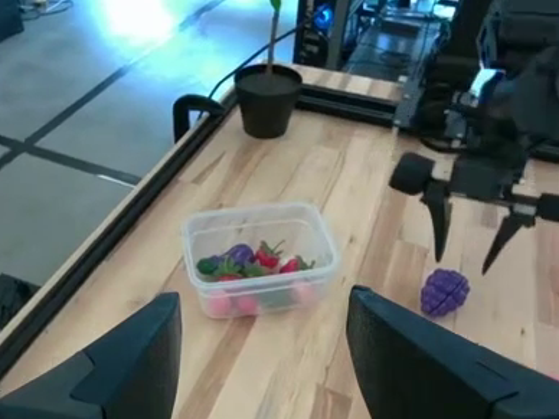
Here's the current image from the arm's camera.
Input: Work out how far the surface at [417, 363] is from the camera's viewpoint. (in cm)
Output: 7.6 centimeters
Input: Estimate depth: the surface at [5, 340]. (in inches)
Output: 19.3 inches
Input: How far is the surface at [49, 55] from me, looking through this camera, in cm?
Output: 307.3 centimeters
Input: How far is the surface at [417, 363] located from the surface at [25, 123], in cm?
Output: 275.0 centimeters
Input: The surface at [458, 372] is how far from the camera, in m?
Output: 0.068 meters
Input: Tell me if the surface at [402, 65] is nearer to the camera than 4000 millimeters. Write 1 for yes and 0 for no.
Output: 1
